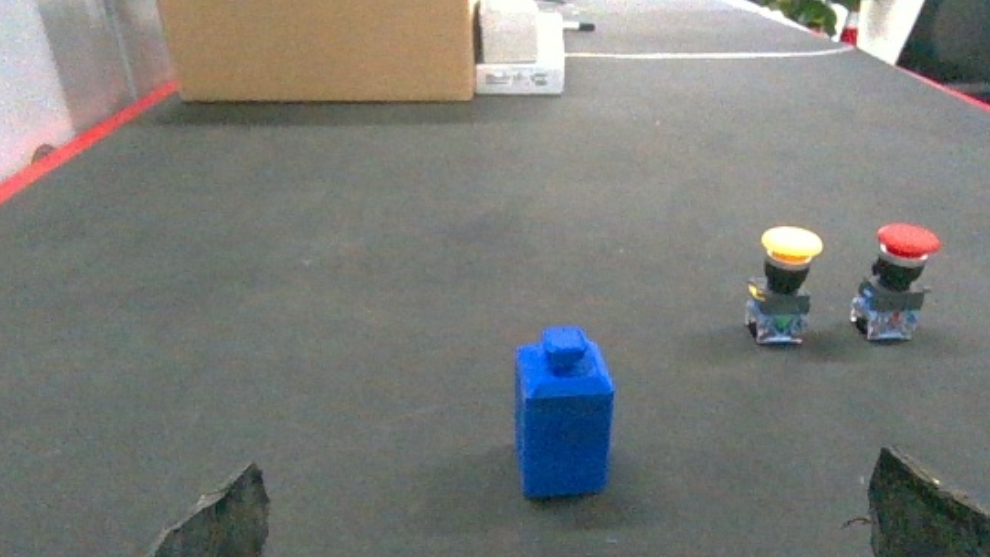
How far ahead of your fingertips is the blue bin @ (563,378), counting only the way the gripper faces? I need it in centimeters. Answer in JSON.
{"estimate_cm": 23.4}

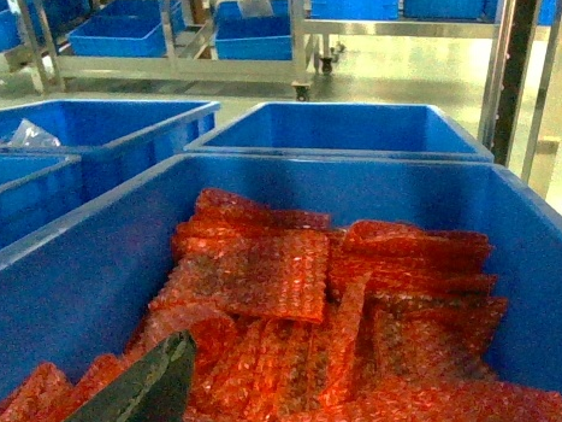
How far ahead of your fingertips is the bright blue plastic crate @ (4,195), counting only the way the gripper faces? I need it in centimeters. Answer in JSON.
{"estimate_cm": 29.3}

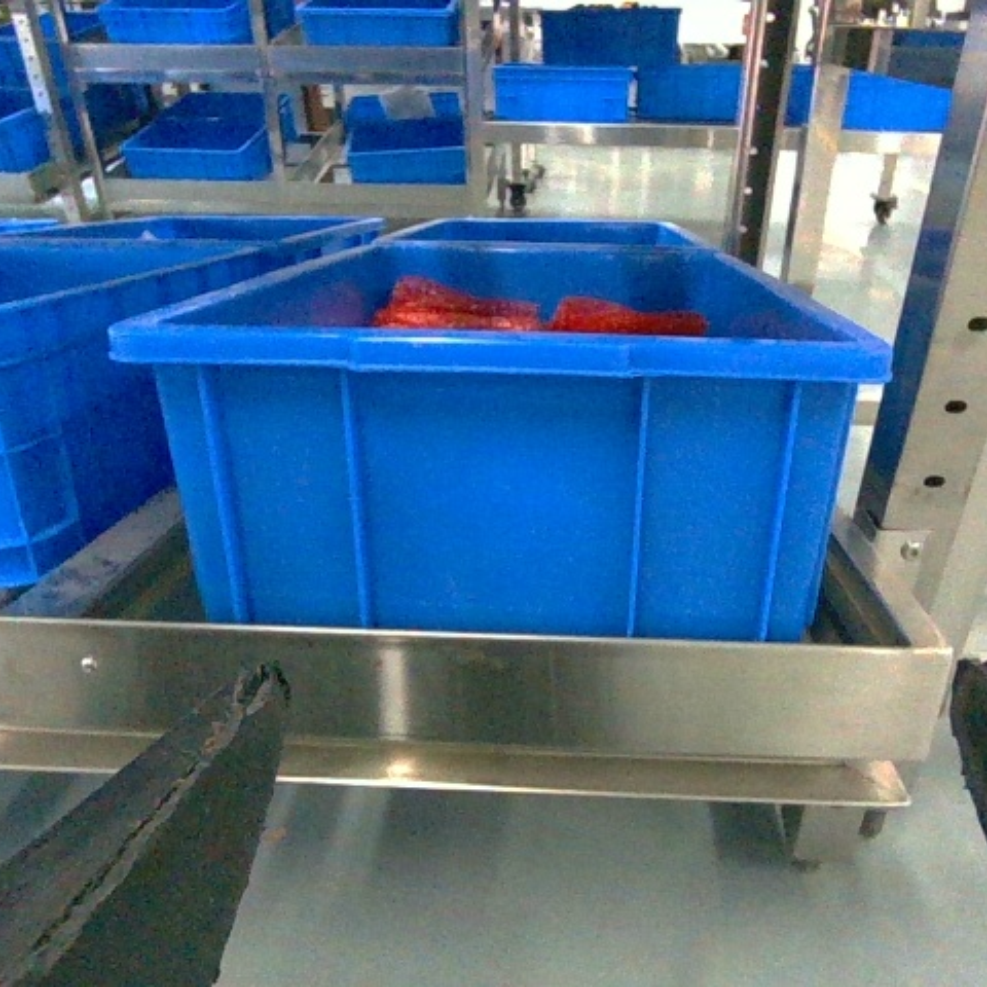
How far ahead of your fingertips is the bright blue plastic crate @ (383,478), counting only the way the gripper faces? I need it in centimeters. Answer in JSON.
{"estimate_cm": 28.2}

